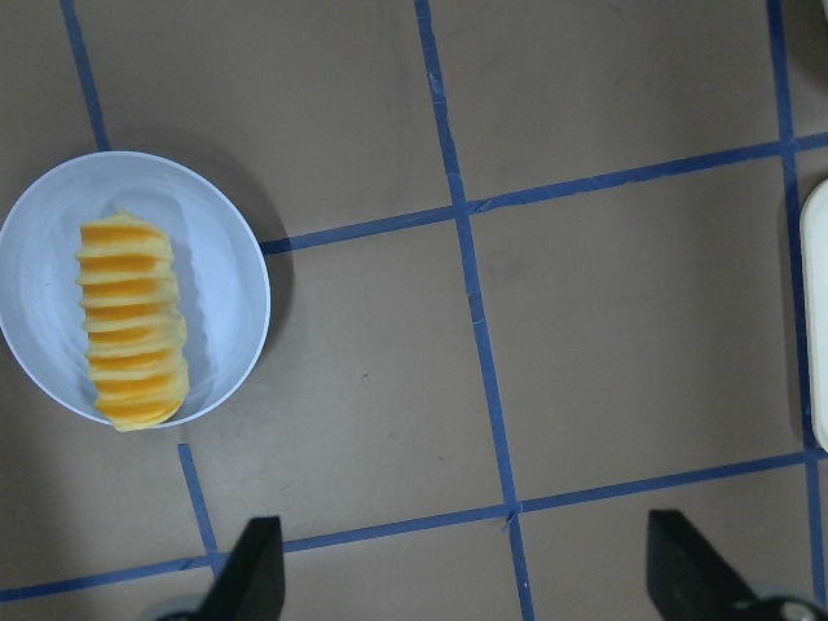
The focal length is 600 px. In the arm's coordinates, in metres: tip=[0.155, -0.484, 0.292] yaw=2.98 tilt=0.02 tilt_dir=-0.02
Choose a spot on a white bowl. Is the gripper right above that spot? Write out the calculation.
White bowl: pixel (220, 264)
Spot straight below the gripper: (440, 342)
Gap right in the picture ≈ -0.162 m
Gap up in the picture ≈ 0.064 m
Picture right, in the arm's axes = (cos(yaw), sin(yaw)) = (cos(2.98), sin(2.98)) = (-0.987, 0.161)
Picture up, in the arm's axes = (-sin(yaw), cos(yaw)) = (-0.161, -0.987)
Move = gap right · picture right + gap up · picture up = -0.162 · (-0.987, 0.161) + 0.064 · (-0.161, -0.987) = (0.150, -0.089) m
Target = tip + move = (0.155, -0.484) + (0.150, -0.089) = (0.305, -0.573) m
Distance to move = √(0.150² + (-0.089)²) = 0.174 m
Lined up (within 0.02 m)? 0.174 ≥ 0.02, so no
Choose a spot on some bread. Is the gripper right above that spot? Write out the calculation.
Bread: pixel (136, 329)
Spot straight below the gripper: (440, 342)
Gap right in the picture ≈ -0.208 m
Gap up in the picture ≈ 0.022 m
Picture right, in the arm's axes = (cos(yaw), sin(yaw)) = (cos(2.98), sin(2.98)) = (-0.987, 0.161)
Picture up, in the arm's axes = (-sin(yaw), cos(yaw)) = (-0.161, -0.987)
Move = gap right · picture right + gap up · picture up = -0.208 · (-0.987, 0.161) + 0.022 · (-0.161, -0.987) = (0.202, -0.055) m
Target = tip + move = (0.155, -0.484) + (0.202, -0.055) = (0.357, -0.539) m
Distance to move = √(0.202² + (-0.055)²) = 0.209 m
Lined up (within 0.02 m)? 0.209 ≥ 0.02, so no
